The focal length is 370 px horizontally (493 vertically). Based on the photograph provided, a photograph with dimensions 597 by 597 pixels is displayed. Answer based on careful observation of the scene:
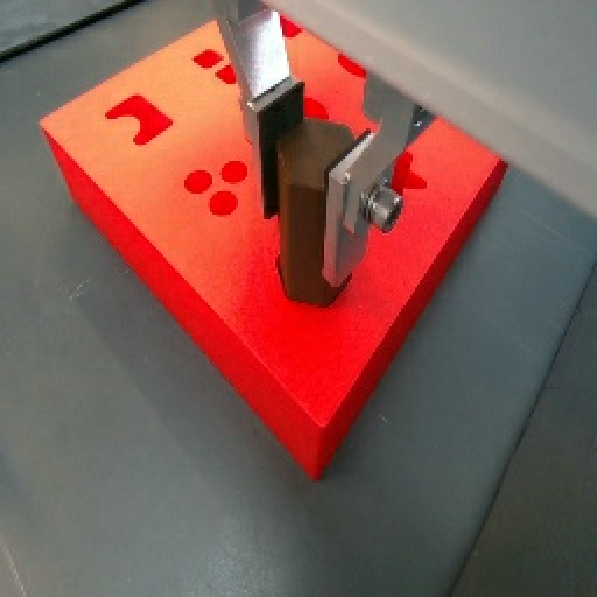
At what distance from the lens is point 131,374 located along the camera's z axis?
199 mm

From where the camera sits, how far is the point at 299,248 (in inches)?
5.86

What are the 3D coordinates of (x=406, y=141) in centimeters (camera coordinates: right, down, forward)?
(3.1, -3.2, 9.9)

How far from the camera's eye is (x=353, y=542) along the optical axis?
161mm

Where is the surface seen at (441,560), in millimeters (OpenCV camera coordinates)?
(66, 86, 158)

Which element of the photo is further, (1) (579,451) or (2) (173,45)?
(2) (173,45)

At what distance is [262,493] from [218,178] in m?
0.12

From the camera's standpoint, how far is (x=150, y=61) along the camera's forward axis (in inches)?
10.15

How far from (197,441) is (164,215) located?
0.09 metres

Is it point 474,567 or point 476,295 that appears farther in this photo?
point 476,295

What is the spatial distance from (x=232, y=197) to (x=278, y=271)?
48 mm

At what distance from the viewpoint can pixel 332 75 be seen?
25.2 centimetres

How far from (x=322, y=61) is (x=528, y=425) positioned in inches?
8.47

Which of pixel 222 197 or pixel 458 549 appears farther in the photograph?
pixel 222 197

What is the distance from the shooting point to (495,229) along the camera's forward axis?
0.831 feet

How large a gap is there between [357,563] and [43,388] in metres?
0.17

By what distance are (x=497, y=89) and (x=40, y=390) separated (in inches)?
8.89

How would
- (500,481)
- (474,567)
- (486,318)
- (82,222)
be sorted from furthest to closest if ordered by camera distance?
1. (82,222)
2. (486,318)
3. (500,481)
4. (474,567)

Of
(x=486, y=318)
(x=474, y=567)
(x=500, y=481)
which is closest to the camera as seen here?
(x=474, y=567)

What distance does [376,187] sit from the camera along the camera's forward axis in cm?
11.4

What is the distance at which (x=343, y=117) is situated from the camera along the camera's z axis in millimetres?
231

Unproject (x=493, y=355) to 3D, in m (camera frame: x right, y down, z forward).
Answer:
(0.115, 0.025, 0.206)

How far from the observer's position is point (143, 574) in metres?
0.15
